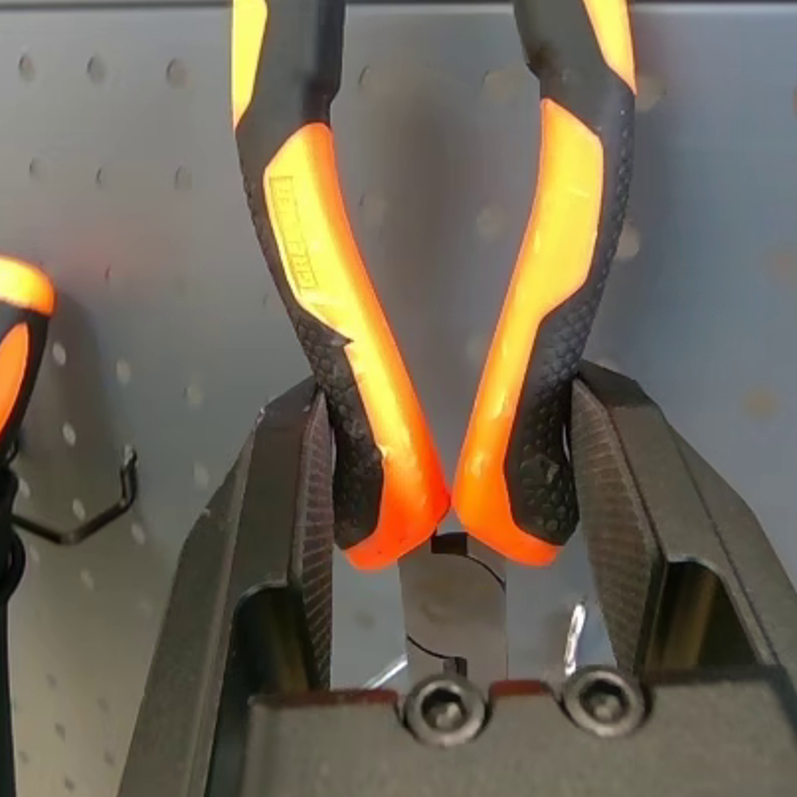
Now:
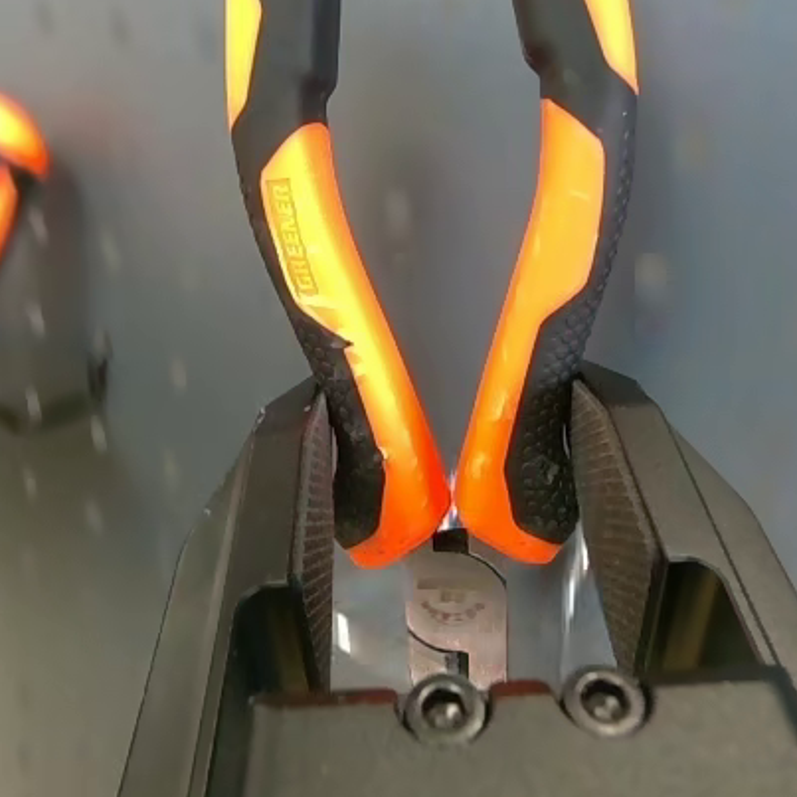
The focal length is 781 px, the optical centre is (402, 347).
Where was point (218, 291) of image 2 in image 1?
[223, 402]
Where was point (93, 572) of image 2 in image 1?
[151, 652]
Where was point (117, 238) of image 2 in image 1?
[128, 359]
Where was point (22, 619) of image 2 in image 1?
[96, 694]
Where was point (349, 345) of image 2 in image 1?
moved
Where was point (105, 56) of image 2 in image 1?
[93, 199]
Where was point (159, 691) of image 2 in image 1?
on the gripper
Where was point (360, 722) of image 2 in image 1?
on the gripper
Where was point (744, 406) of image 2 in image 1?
hidden
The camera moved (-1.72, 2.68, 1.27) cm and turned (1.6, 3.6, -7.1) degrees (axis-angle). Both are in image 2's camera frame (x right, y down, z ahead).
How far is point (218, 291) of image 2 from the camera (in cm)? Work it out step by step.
Match in image 1: (223, 402)
Lens distortion: small
Corrected for the turn = (223, 402) rotated by (-1.6, -3.6, 7.1) degrees = (163, 399)
Shift in y = 399 − 291 = 108 px
Pixels from centre = 399 − 347 = 52 px
Depth = (focal length × move down − pixels from centre × move ahead) / shift = (781 × 2.68 − 52 × 1.27) / 108 = (2093.08 − 66.04) / 108 = 2027.04 / 108 = 18.8 cm
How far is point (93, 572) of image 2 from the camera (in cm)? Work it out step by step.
Match in image 1: (151, 652)
Lens distortion: small
Corrected for the turn = (151, 652) rotated by (-1.6, -3.6, 7.1) degrees = (54, 647)
Shift in y = 647 − 572 = 75 px
Pixels from centre = 647 − 347 = 300 px
Depth = (focal length × move down − pixels from centre × move ahead) / shift = (781 × 2.68 − 300 × 1.27) / 75 = (2093.08 − 381) / 75 = 1712.08 / 75 = 22.8 cm
